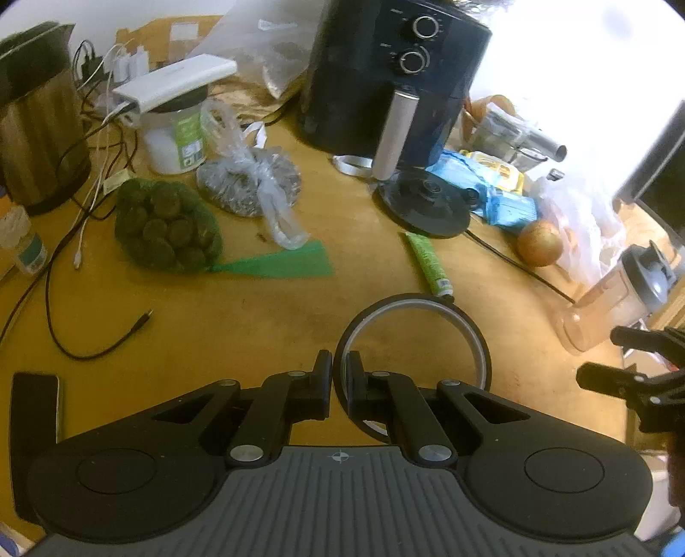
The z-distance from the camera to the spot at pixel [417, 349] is 29.1cm.
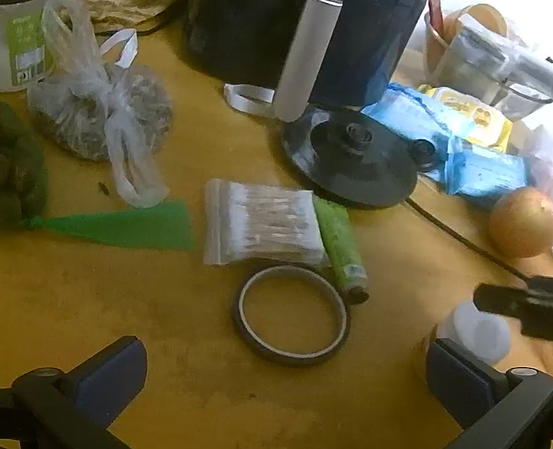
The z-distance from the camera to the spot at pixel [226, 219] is 34.6cm.
